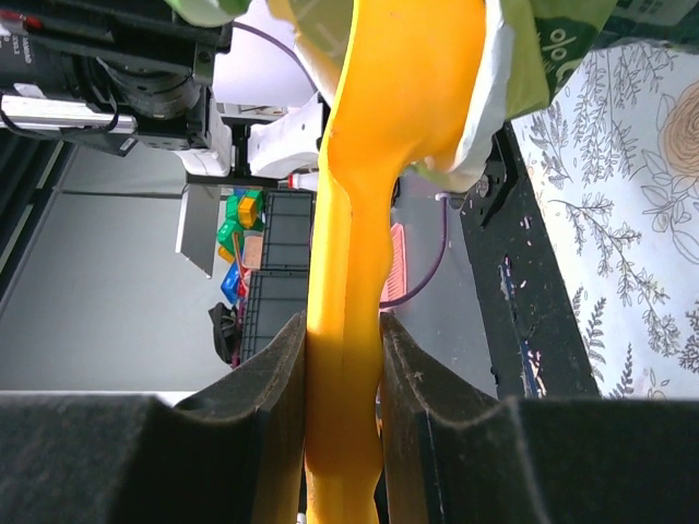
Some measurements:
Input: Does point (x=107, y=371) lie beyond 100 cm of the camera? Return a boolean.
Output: True
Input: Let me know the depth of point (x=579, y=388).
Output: 9.9 in
